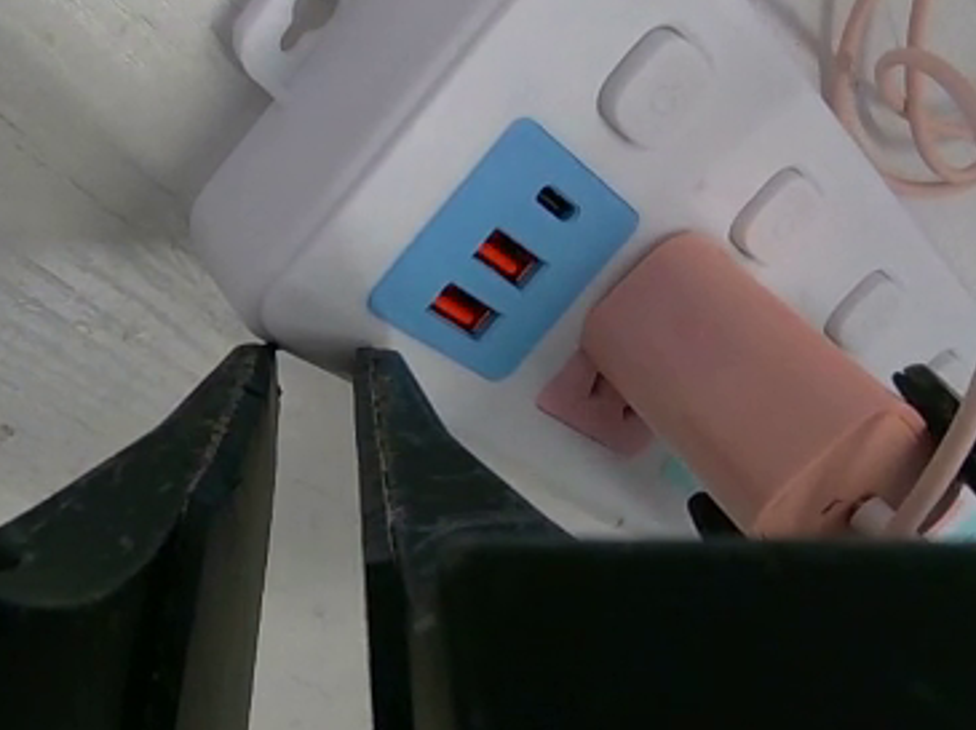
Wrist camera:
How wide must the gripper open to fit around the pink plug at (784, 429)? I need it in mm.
25 mm
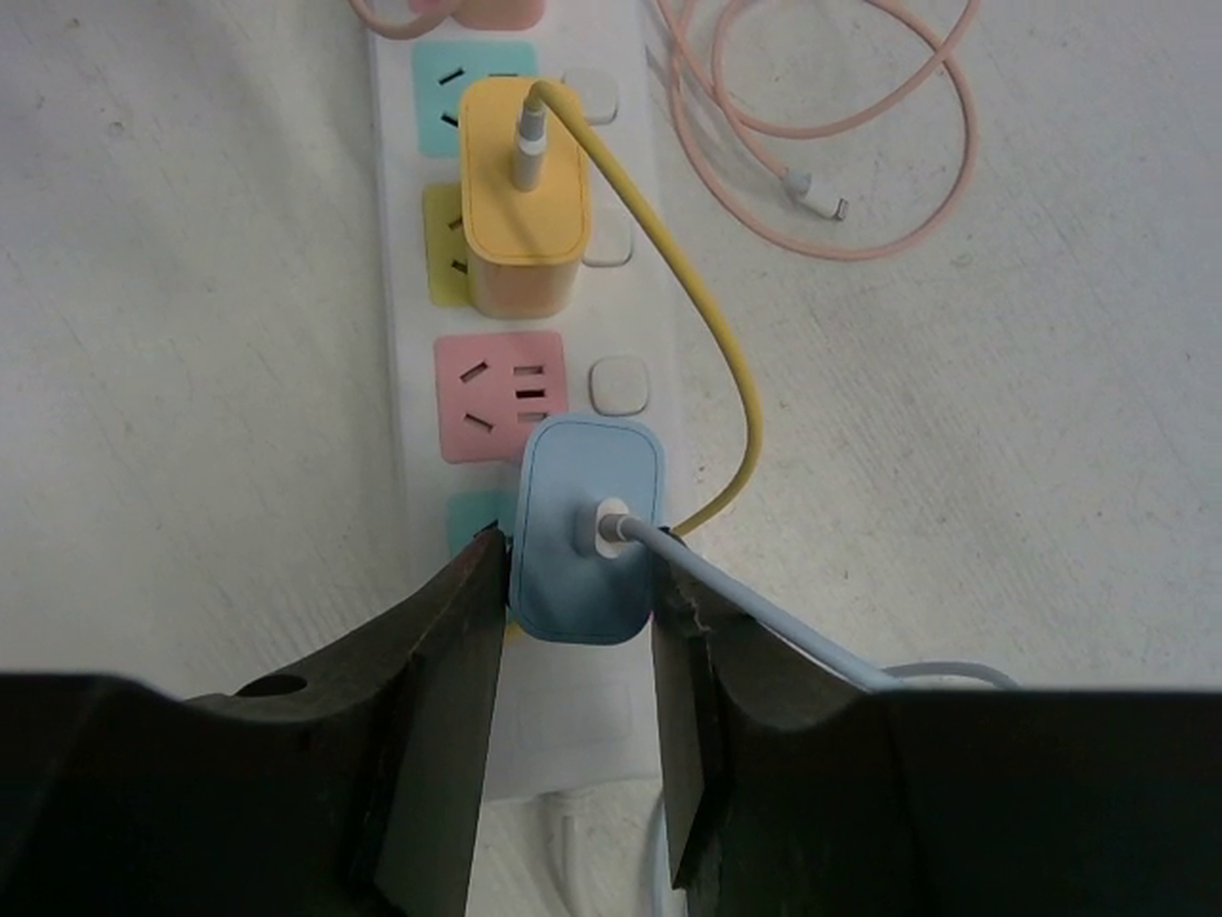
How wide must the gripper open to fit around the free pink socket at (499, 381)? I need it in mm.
33 mm
